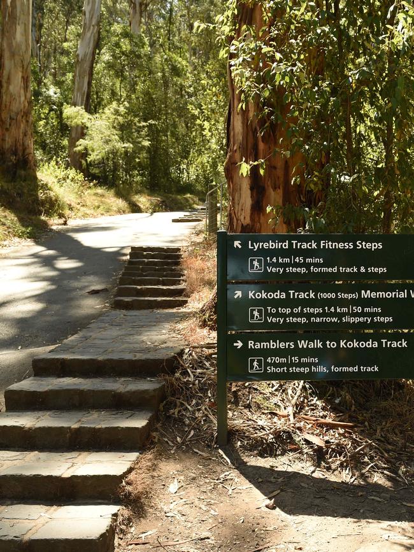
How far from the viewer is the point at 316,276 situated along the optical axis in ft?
13.2

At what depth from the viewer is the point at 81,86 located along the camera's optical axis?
884 inches

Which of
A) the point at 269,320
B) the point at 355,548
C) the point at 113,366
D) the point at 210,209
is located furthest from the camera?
the point at 210,209

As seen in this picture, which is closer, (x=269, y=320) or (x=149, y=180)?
(x=269, y=320)

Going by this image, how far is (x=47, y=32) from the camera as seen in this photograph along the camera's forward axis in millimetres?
40438

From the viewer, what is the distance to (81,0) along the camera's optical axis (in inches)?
1375

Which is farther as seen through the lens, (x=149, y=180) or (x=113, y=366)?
(x=149, y=180)

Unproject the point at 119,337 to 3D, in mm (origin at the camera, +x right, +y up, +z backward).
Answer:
(-902, -637, -5750)

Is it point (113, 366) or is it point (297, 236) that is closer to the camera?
point (297, 236)

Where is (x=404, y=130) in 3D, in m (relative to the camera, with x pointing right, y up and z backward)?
(1.51, 1.11, -4.27)

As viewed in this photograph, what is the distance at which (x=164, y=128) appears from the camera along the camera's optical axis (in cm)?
2956

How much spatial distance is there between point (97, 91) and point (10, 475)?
1133 inches

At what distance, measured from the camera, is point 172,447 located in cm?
415

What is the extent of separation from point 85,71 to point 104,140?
113 inches

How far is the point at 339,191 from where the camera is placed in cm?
465

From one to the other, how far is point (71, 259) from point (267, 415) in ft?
22.0

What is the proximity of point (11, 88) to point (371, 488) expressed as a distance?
13851 mm

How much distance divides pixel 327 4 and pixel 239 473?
3.60m

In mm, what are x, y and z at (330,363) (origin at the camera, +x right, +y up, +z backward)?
(896, -636, -4035)

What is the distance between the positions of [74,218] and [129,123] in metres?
9.57

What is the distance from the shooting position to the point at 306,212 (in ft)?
15.2

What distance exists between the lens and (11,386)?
464 cm

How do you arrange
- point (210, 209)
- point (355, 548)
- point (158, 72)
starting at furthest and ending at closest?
point (158, 72)
point (210, 209)
point (355, 548)
